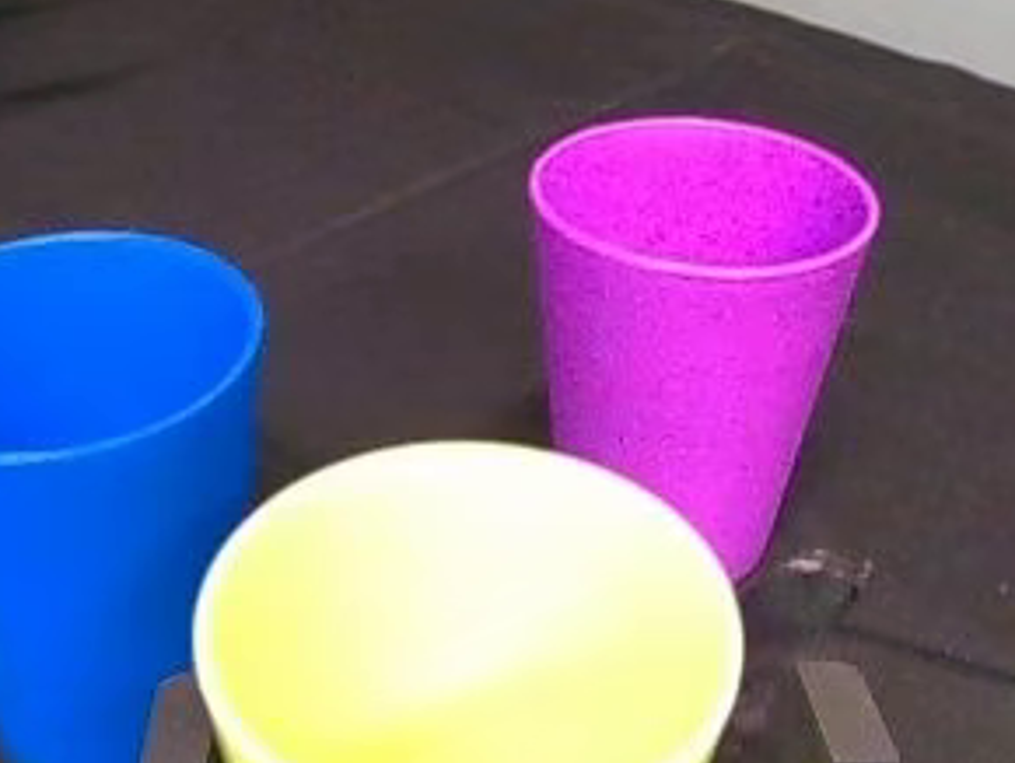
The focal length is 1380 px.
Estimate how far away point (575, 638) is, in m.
0.182
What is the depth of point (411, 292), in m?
0.380
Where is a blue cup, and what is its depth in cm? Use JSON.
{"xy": [54, 477], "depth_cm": 18.5}
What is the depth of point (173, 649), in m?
0.219
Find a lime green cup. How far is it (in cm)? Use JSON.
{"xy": [463, 733], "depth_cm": 19.3}
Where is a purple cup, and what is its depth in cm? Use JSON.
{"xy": [698, 323], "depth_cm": 23.4}
